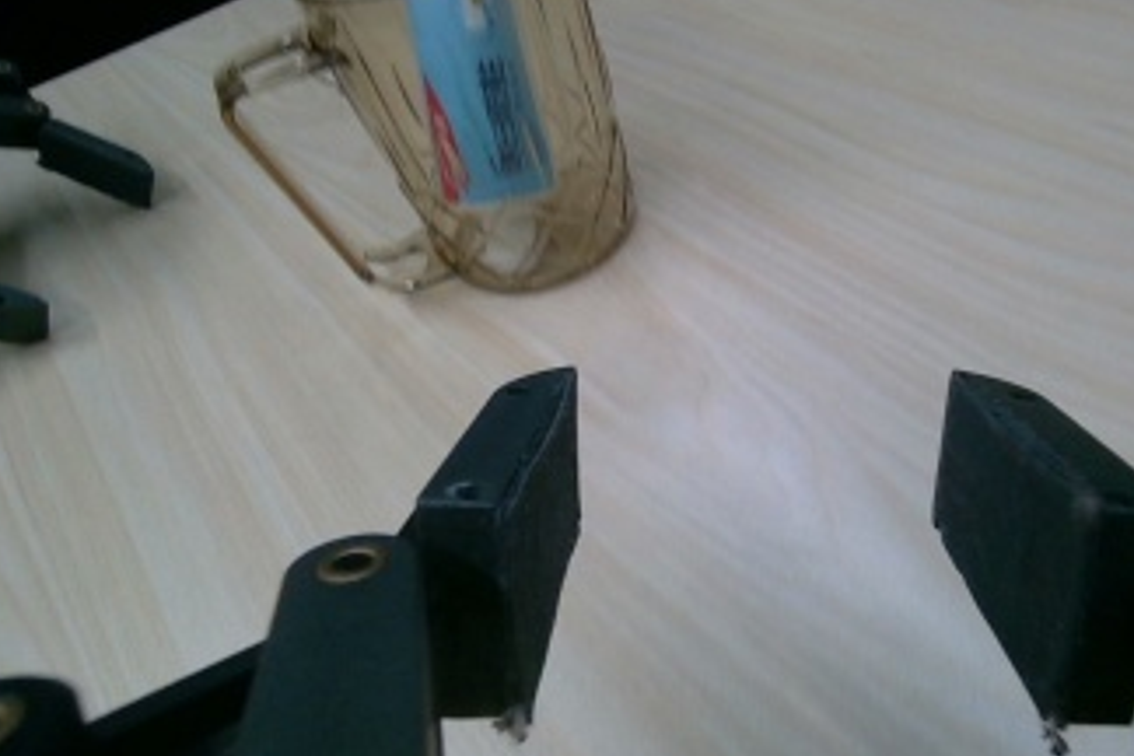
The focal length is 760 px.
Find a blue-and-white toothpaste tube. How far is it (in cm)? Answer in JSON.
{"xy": [491, 148], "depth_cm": 21.1}
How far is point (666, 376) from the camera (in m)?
0.222
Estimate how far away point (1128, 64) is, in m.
0.286
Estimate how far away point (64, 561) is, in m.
0.213
